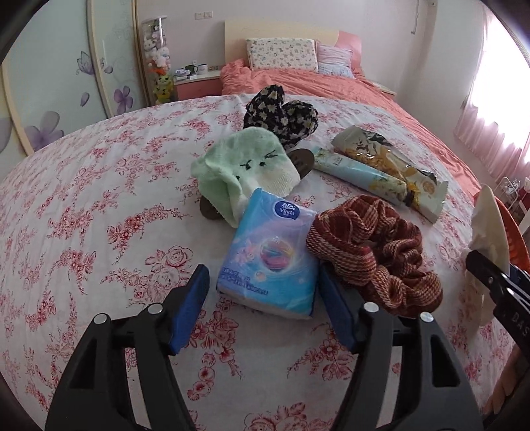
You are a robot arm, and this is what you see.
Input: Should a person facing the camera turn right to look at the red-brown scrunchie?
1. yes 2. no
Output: 2. no
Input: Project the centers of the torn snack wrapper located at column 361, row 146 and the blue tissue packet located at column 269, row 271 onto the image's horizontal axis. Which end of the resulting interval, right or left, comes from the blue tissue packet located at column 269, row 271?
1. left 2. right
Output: 1. left
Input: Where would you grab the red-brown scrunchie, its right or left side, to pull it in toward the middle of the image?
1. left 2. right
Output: 1. left
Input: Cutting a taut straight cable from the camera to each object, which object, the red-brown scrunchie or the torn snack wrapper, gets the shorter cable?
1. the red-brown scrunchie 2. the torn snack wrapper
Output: 1. the red-brown scrunchie
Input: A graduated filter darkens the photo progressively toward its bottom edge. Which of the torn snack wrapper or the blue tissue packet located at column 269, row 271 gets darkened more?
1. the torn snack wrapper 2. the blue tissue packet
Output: 2. the blue tissue packet
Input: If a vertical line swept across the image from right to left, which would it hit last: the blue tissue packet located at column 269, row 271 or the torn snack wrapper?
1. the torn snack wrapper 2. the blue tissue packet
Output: 2. the blue tissue packet
